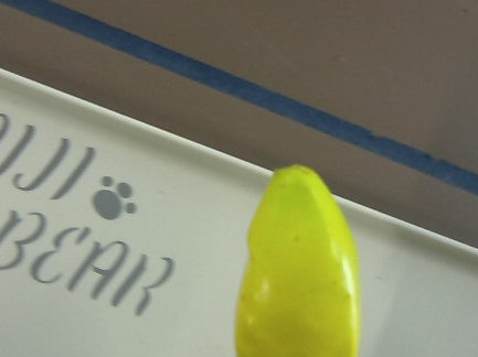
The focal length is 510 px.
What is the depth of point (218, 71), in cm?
24.8
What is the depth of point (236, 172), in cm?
24.1
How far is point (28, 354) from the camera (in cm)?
22.8
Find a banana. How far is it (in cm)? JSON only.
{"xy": [298, 316], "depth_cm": 14.4}
